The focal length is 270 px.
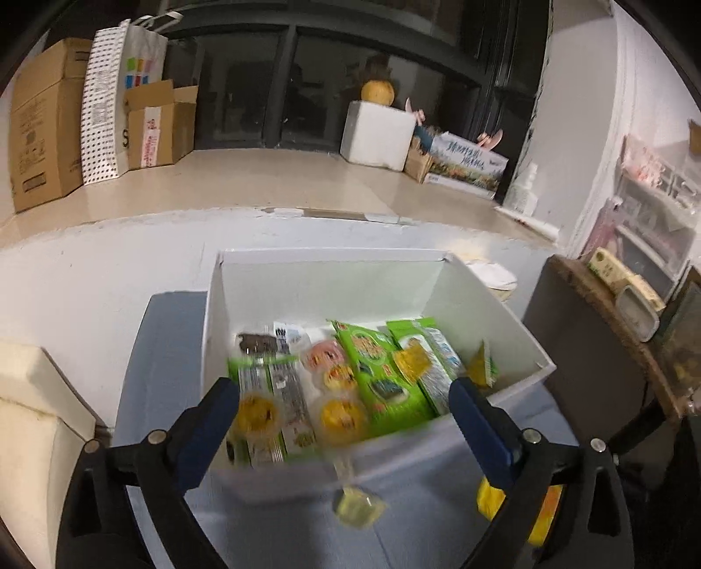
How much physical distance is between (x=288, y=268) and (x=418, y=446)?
0.21 m

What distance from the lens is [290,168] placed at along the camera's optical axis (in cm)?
50.6

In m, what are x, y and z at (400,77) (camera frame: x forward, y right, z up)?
(0.639, 0.180, 0.739)

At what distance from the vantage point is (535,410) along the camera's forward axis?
0.957 ft

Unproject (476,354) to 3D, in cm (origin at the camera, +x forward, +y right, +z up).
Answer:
(28.1, 15.0, -5.9)

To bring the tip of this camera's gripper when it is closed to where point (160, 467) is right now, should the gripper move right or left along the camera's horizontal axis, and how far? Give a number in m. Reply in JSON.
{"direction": "left", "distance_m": 0.050}

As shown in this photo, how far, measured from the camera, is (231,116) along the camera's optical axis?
61.3 centimetres

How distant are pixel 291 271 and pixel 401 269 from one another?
0.437ft

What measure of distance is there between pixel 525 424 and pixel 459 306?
0.19m

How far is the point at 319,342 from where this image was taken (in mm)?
286

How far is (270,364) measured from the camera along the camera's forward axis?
0.886ft

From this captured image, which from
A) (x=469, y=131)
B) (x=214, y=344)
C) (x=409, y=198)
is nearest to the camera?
(x=214, y=344)

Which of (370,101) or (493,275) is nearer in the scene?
(493,275)

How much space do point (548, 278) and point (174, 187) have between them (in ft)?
2.88

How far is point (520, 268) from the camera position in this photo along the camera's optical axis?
52.6cm

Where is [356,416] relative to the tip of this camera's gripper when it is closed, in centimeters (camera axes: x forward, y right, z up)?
(9.6, 1.0, -6.6)

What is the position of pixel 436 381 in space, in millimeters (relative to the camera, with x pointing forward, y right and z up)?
(264, 96, -83)

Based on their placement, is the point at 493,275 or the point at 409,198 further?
the point at 409,198

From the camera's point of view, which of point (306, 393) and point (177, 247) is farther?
point (177, 247)

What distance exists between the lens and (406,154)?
65.2cm

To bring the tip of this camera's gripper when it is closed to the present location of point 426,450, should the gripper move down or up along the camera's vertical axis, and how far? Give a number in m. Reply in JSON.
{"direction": "down", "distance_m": 0.085}

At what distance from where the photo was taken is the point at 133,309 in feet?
1.10

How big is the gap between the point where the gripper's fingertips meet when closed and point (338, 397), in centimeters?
12.4

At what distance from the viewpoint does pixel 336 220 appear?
350mm

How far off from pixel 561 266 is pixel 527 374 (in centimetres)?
46.3

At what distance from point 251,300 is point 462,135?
0.99 m

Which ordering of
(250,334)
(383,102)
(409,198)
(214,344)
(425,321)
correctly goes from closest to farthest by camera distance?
1. (214,344)
2. (250,334)
3. (425,321)
4. (409,198)
5. (383,102)
